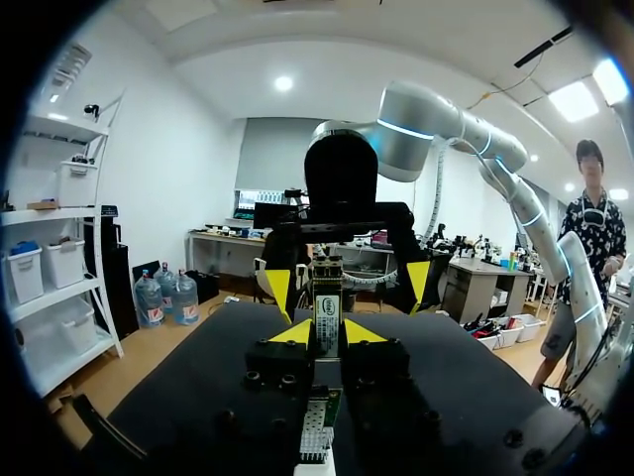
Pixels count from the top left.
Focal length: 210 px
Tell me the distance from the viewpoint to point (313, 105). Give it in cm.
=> about 237.1 cm
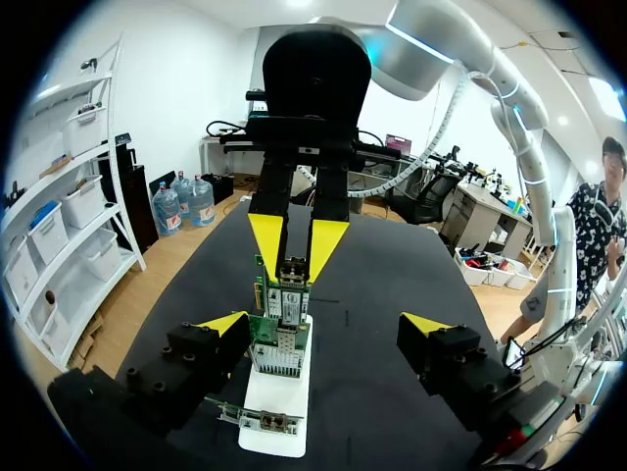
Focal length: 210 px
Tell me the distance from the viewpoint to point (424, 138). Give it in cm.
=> about 249.6 cm
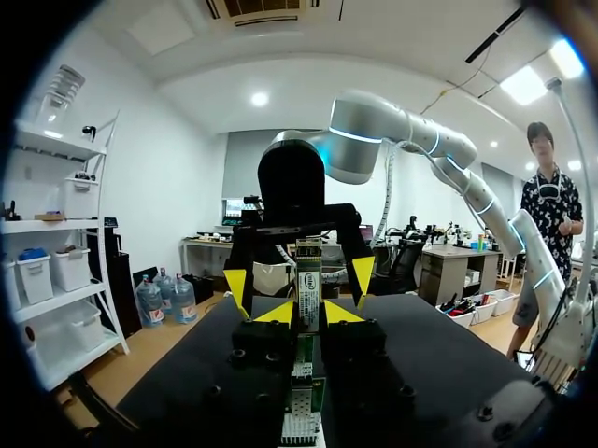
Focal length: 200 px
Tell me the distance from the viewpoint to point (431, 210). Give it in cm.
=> about 289.8 cm
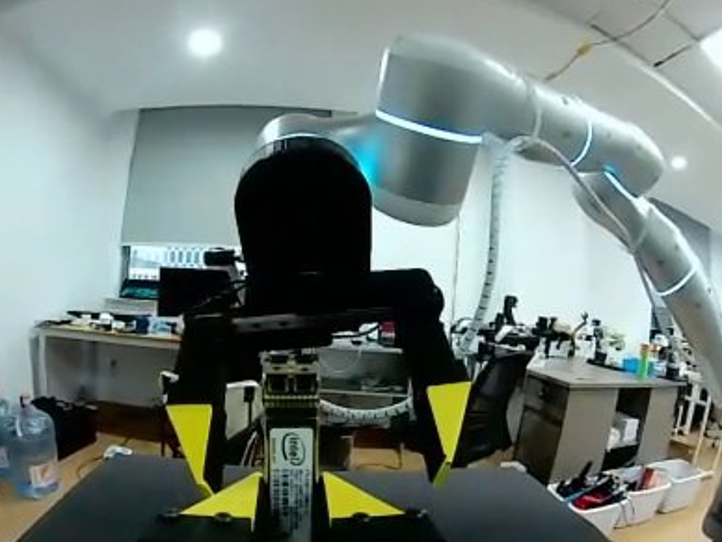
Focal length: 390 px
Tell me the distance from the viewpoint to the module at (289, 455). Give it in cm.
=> about 9.4 cm
